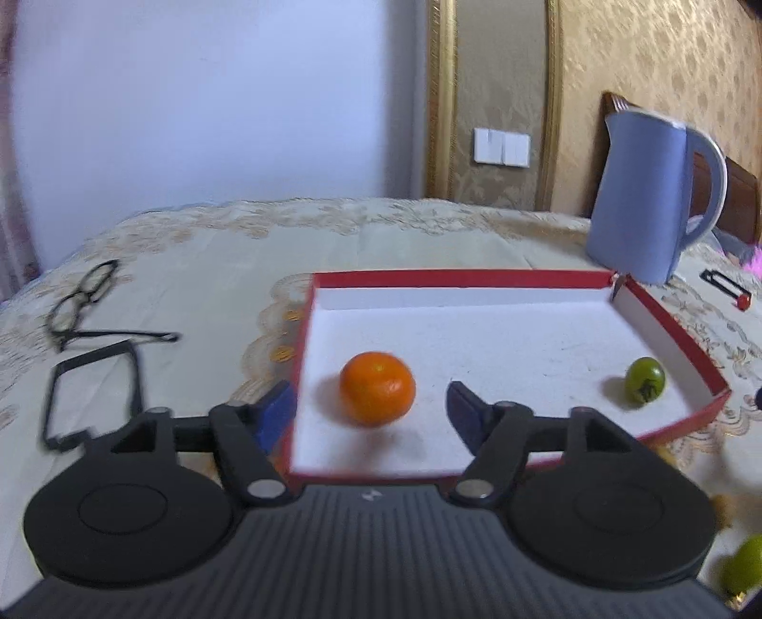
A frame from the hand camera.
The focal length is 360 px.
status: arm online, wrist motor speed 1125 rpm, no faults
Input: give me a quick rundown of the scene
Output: A table with a patterned, light-coloured cloth holds a white tray with a red rim, with a round orange item and a small green one inside. A blue pitcher is behind the tray on the right, and a few small items lie around it. The black gripper is in the foreground, with a pale wall and patterned wallpaper behind.
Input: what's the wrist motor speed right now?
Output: 1125 rpm
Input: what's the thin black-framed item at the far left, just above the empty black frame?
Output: A pair of glasses
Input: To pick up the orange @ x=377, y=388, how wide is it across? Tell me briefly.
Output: Somewhere near 42 millimeters.
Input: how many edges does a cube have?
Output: A cube has 12 edges.
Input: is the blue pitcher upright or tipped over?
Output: Upright
